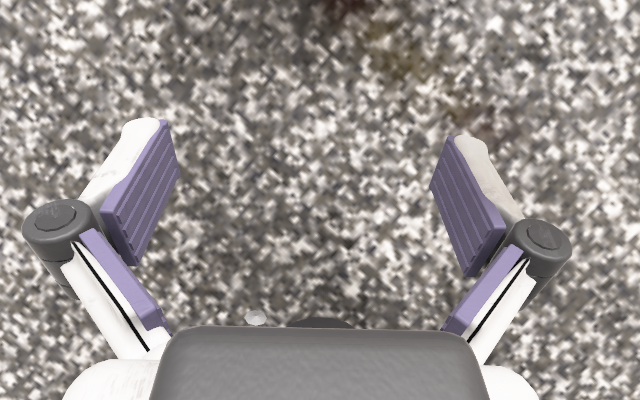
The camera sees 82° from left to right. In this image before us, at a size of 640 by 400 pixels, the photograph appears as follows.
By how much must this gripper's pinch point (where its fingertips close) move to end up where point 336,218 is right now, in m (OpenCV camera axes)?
(0.014, 0.028, 0.083)

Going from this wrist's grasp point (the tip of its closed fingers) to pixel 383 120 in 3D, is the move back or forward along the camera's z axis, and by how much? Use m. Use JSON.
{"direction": "forward", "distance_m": 0.074}

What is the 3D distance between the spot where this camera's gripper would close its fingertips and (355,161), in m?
0.082

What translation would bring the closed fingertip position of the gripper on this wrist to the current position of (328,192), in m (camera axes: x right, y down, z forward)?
(0.009, 0.013, 0.081)

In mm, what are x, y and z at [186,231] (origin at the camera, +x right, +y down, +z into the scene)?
(-81, 19, 223)

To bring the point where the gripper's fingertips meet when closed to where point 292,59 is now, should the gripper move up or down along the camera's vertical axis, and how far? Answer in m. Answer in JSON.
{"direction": "up", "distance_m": 0.062}

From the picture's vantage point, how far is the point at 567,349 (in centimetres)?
22.6

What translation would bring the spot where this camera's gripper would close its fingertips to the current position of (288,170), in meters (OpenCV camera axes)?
(-0.014, 0.000, 0.080)

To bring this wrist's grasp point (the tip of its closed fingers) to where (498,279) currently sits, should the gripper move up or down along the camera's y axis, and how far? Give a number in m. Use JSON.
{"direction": "down", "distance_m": 0.036}

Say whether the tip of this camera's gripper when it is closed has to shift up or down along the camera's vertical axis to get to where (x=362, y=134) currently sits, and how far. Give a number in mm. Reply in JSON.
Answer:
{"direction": "up", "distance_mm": 21}

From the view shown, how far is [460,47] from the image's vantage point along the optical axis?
203mm

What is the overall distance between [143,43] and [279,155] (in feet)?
0.326

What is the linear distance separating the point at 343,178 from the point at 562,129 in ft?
0.416

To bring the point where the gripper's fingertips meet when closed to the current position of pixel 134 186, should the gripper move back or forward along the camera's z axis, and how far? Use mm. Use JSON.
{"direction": "back", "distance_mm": 33}

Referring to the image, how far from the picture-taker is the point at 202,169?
217mm

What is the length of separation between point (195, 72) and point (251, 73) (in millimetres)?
32

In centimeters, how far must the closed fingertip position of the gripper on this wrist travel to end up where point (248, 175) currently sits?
9.0

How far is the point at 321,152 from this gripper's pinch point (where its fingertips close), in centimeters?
7.9

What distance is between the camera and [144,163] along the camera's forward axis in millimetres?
109

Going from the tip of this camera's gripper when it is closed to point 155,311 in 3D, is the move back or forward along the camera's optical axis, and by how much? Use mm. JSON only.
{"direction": "back", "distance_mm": 60}
